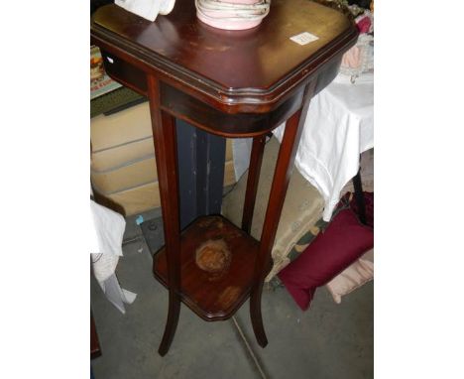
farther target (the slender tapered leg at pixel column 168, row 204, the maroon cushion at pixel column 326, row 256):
the maroon cushion
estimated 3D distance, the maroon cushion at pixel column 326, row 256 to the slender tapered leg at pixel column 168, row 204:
0.75 m
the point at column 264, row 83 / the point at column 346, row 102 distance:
0.51 m
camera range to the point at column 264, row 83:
1.18 m
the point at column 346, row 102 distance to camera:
1.62 m
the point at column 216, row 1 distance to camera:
1.24 m
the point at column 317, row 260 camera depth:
2.05 m
